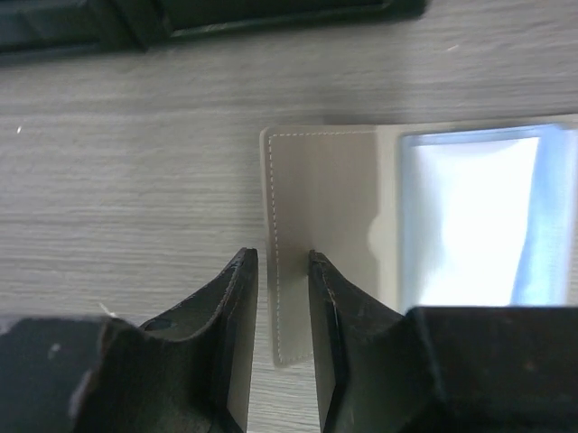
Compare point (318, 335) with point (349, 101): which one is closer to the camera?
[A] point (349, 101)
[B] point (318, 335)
[B] point (318, 335)

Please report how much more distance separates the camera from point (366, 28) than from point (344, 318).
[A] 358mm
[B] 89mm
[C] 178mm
[B] 89mm

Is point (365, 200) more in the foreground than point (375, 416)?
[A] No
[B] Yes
[A] No

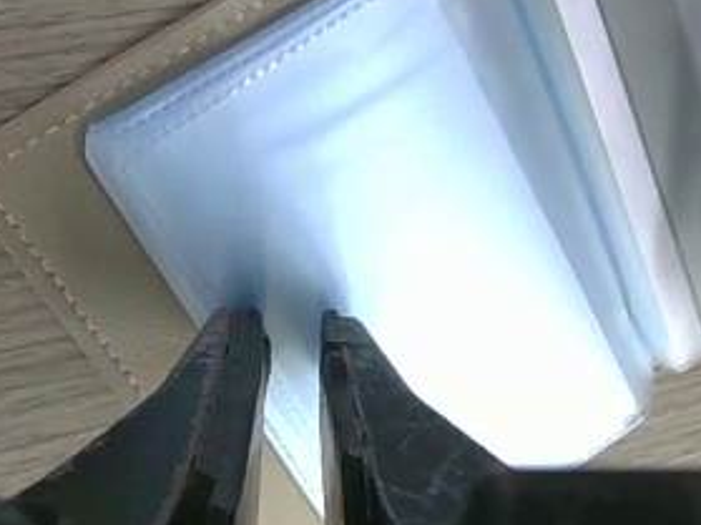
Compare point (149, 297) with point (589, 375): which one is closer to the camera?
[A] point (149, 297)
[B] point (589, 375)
[A] point (149, 297)

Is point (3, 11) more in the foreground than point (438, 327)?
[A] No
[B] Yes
[B] Yes

